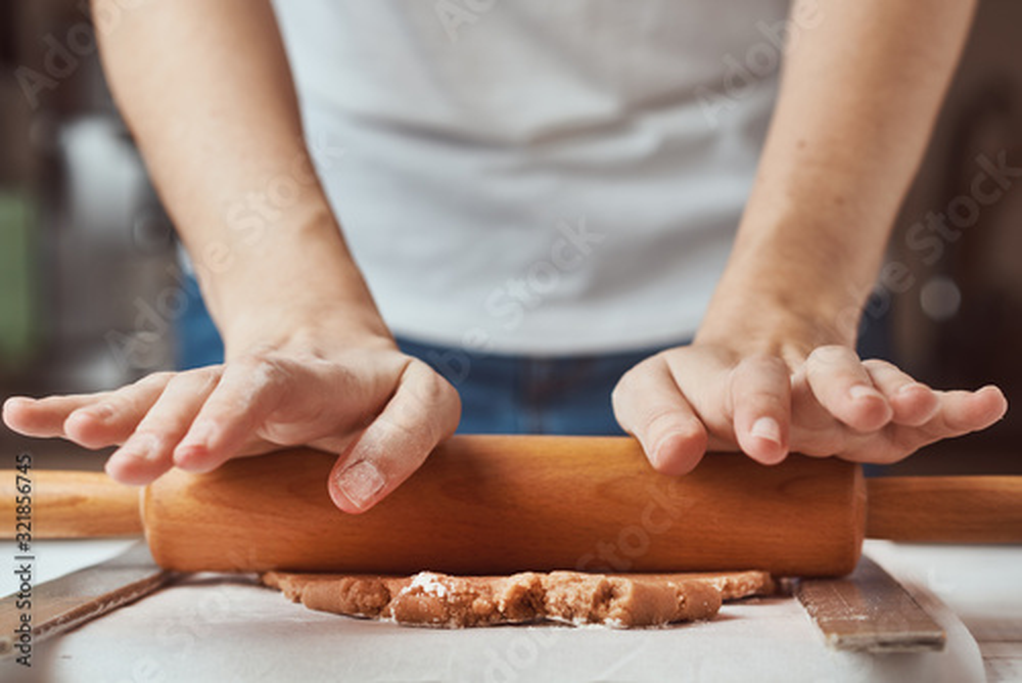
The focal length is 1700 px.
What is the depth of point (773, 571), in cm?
65.1
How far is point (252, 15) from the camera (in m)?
0.787
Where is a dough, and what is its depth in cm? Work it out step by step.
Pixel: (524, 596)
Edges: (262, 579), (769, 592)
Size in pixels = √((769 − 262)² + (592 − 579)²) = 507 px
Real size ≈ 17.5 cm
Distance = focal length × real size ÷ size in pixels = 1700 × 17.5 ÷ 507 = 58.7 cm
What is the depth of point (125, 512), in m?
0.698
